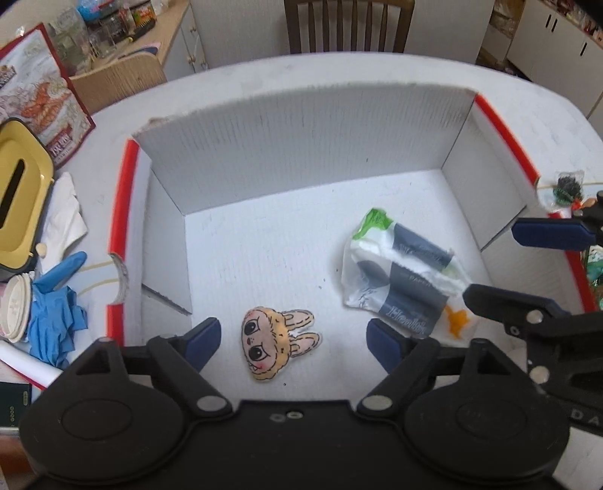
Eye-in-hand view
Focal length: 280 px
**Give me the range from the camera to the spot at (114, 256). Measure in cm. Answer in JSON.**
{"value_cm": 12.6}

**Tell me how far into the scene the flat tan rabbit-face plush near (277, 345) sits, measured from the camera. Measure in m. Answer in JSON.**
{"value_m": 0.175}

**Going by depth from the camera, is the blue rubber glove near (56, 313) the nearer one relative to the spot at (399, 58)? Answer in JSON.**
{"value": true}

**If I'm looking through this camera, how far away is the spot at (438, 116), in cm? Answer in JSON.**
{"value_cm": 19.4}

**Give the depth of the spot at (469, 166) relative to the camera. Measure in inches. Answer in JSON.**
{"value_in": 8.4}

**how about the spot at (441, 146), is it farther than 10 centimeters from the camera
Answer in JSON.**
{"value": true}

